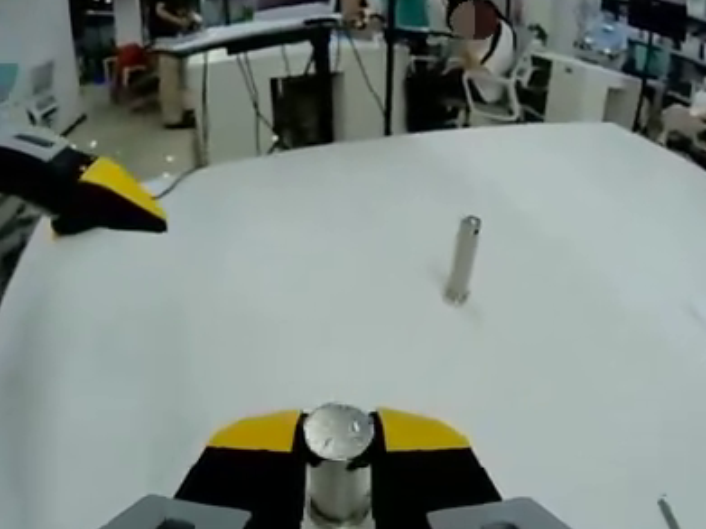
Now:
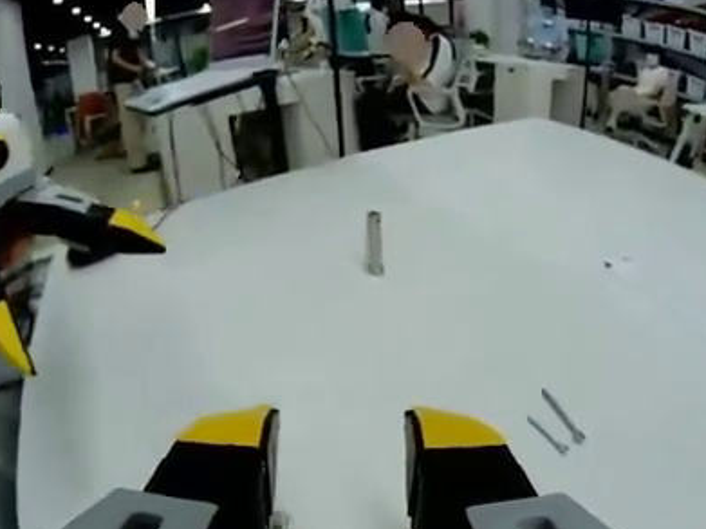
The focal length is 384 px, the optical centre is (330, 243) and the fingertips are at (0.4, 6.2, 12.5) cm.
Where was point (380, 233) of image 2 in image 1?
[473, 249]
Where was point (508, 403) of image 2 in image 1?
[624, 519]
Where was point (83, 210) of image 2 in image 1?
[49, 157]
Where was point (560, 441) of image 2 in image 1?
out of view
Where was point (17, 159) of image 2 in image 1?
out of view
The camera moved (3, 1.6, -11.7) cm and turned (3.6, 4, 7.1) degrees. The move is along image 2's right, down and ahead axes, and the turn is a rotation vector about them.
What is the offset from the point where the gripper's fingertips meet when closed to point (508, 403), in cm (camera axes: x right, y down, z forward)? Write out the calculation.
In image 1: (624, 519)
Lens distortion: too large to triangulate
Estimated depth ≈ 22.7 cm
Right of the camera ≈ 12.2 cm
Down from the camera ≈ 11.0 cm
From the fingertips = (right, down, depth) − fingertips = (12.2, 11.0, 22.7) − (0.4, 6.2, 12.5) = (11.8, 4.8, 10.2) cm
Is that point where the fingertips would close? no
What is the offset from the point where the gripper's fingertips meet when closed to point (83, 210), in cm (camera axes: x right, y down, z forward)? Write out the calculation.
In image 1: (49, 157)
Lens distortion: too large to triangulate
Estimated depth ≈ 23.7 cm
Right of the camera ≈ -17.9 cm
Down from the camera ≈ -2.4 cm
From the fingertips = (right, down, depth) − fingertips = (-17.9, -2.4, 23.7) − (0.4, 6.2, 12.5) = (-18.3, -8.6, 11.2) cm
Is that point where the fingertips would close? no
